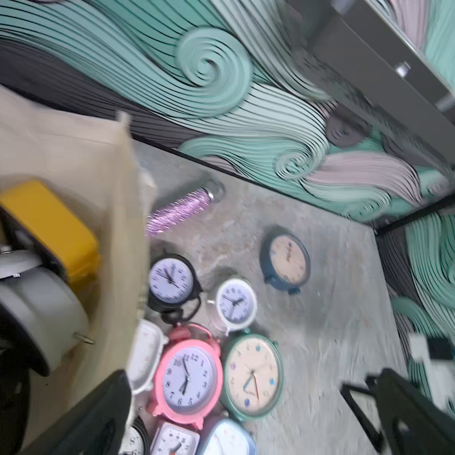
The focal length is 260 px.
Is the pink clock at (188, 375) outside the sphere of radius 0.2 meters centered on the gripper fingertips? Format: JSON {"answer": true}
Does the glitter microphone have to be shifted right or left in the frame to come in line with the gripper? Format: JSON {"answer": "right"}
How should the glitter microphone at (196, 201) be displaced, using the camera's left/right, up/down and forward/back directions, so that it sits where the mint-green round clock at (251, 364) is? I need it in meters. Positive means left and up and forward. Format: JSON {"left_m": -0.111, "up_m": -0.276, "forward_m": -0.051}
